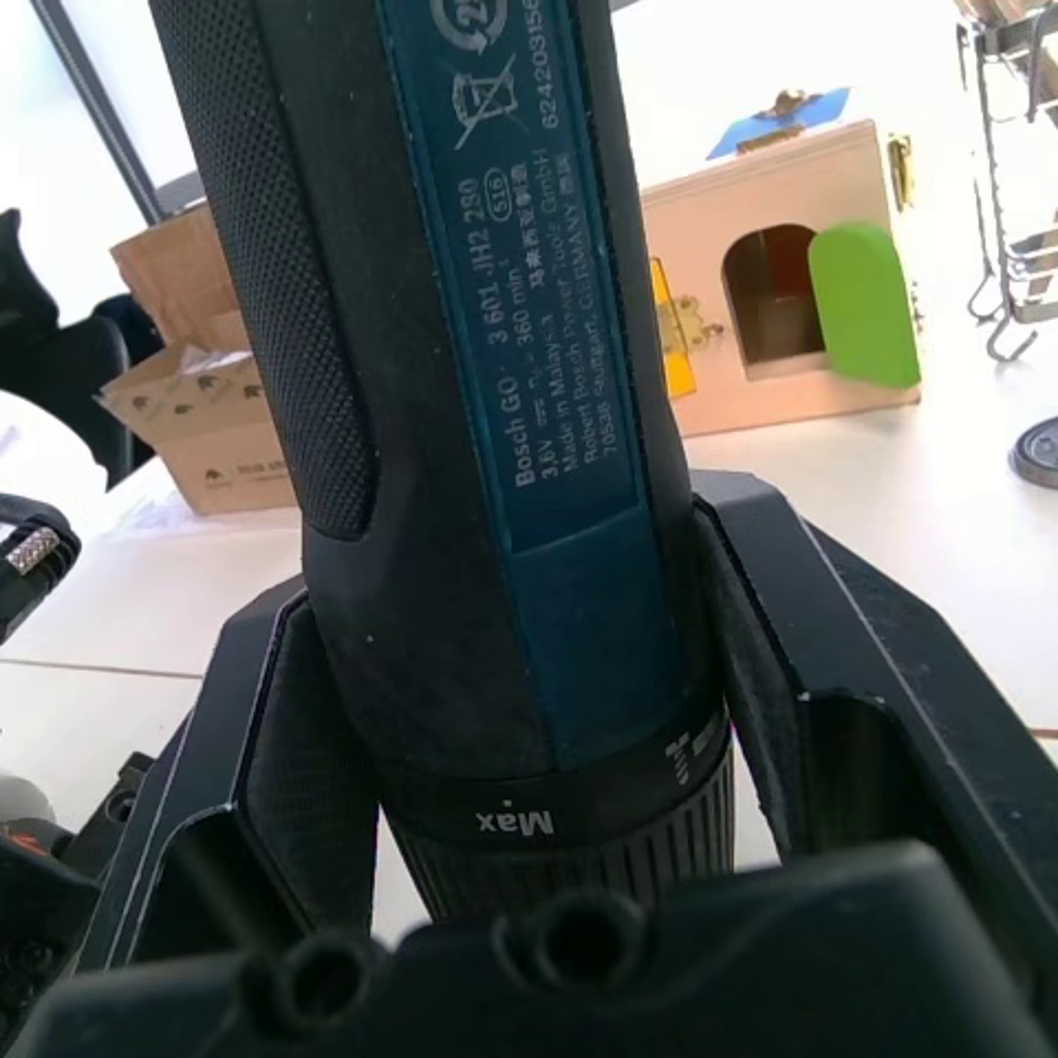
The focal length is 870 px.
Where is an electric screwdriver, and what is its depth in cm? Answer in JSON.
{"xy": [419, 177], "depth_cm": 6.0}
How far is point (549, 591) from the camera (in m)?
0.070
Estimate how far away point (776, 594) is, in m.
0.068
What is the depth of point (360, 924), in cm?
8.0
